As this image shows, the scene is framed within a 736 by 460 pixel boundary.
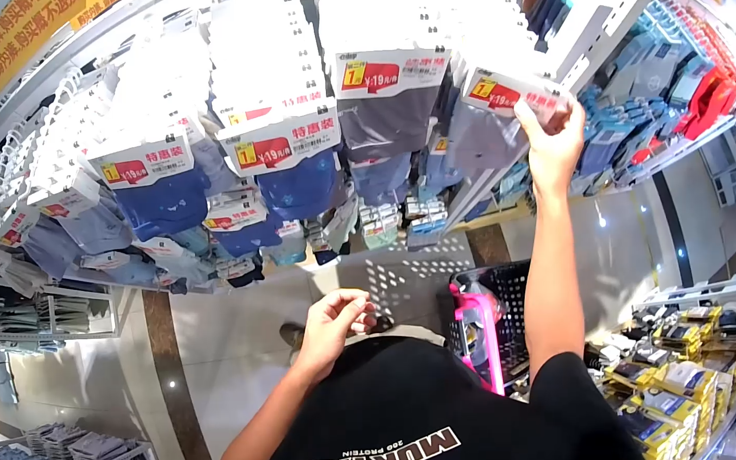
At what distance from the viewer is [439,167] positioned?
63.5 centimetres

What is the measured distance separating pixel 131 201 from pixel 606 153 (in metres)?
0.999

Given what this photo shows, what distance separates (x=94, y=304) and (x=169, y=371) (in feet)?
2.767

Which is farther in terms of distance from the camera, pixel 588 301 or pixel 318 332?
pixel 588 301

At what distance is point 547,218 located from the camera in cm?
35.6

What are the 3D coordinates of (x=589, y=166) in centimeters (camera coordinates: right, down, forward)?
(59.1, -17.6, 69.0)

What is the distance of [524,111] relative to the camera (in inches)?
13.40

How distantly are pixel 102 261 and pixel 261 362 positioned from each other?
43.55 inches

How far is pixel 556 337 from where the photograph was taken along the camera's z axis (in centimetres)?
36.3

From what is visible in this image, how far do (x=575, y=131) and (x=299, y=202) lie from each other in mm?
359

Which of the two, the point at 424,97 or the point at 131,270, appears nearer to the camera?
the point at 424,97

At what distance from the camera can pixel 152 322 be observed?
163.5 centimetres

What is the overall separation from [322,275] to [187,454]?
1.523 m

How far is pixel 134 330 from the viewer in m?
1.602

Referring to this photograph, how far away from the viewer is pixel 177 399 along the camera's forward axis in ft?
4.949

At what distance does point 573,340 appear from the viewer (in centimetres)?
35.5

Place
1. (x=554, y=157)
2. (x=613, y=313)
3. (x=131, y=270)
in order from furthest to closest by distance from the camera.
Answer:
(x=613, y=313), (x=131, y=270), (x=554, y=157)

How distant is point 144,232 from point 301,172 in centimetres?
24.3

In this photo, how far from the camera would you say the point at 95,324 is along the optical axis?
1.500 metres

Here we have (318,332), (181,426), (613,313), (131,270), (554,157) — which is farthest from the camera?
(613,313)

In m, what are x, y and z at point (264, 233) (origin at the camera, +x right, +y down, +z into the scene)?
(-0.202, 0.005, 0.603)

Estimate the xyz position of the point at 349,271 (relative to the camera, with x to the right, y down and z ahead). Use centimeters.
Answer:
(-9.1, 20.7, 160.1)
